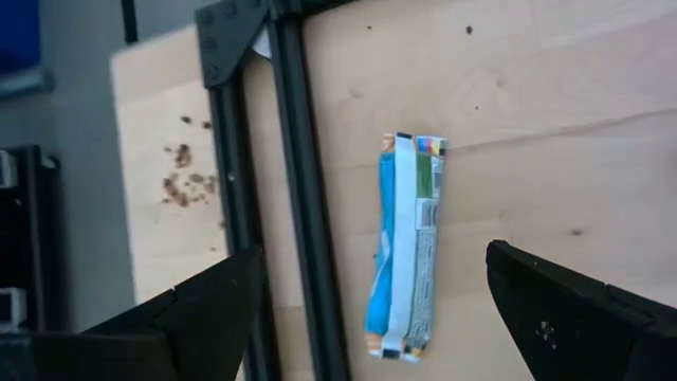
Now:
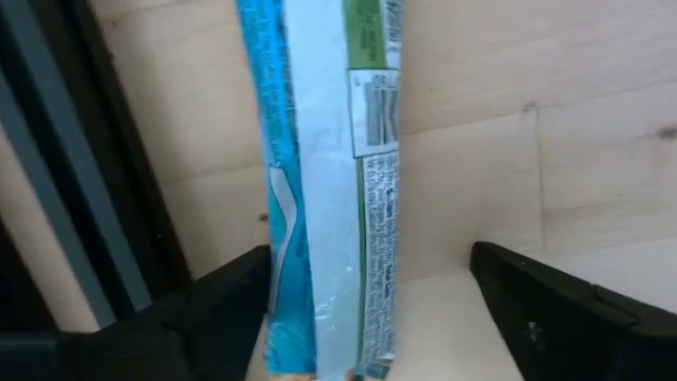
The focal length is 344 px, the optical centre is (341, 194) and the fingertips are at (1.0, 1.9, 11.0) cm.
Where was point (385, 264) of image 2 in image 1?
[426, 280]
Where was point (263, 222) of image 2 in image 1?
[374, 258]
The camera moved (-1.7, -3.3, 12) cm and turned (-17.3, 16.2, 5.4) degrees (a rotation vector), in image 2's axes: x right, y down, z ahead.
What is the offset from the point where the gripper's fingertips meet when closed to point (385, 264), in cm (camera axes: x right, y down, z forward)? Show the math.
Same point in image 1: (426, 280)
Lens distortion: small
Corrected for the turn = (426, 280) rotated by (17.3, -16.2, -5.4) degrees = (328, 170)
Shift in y = 170 - 264 = -94 px
Pixels from centre = 170 - 194 = -24 px
Depth = (focal length · move down - pixels from centre · move ahead) / shift = (344 · (-3.3) - (-24) · 12) / (-94) = (-1135.2 - (-288)) / (-94) = -847.2 / (-94) = 9.0 cm
Right of the camera = (x - centre x) · depth / focal length = (385 - 341) · 9.0 / 344 = 1.2 cm
Down from the camera = (y - centre y) · depth / focal length = (264 - 194) · 9.0 / 344 = 1.8 cm
Offset = (right, down, depth) - fingertips = (1.2, 1.8, 9.0) - (1.0, 1.9, 11.0) = (0.2, -0.1, -2.0) cm
Between the fingers? yes
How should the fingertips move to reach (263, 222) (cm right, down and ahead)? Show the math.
Same point in image 1: (374, 258)
Lens distortion: small
Corrected for the turn = (374, 258) rotated by (17.3, -16.2, -5.4) degrees = (276, 154)
Shift in y = 154 - 222 = -68 px
Pixels from centre = 154 - 194 = -40 px
Depth = (focal length · move down - pixels from centre · move ahead) / shift = (344 · (-3.3) - (-40) · 12) / (-68) = (-1135.2 - (-480)) / (-68) = -655.2 / (-68) = 9.6 cm
Right of the camera = (x - centre x) · depth / focal length = (263 - 341) · 9.6 / 344 = -2.2 cm
Down from the camera = (y - centre y) · depth / focal length = (222 - 194) · 9.6 / 344 = 0.8 cm
Offset = (right, down, depth) - fingertips = (-2.2, 0.8, 9.6) - (1.0, 1.9, 11.0) = (-3.2, -1.1, -1.4) cm
Between the fingers? maybe
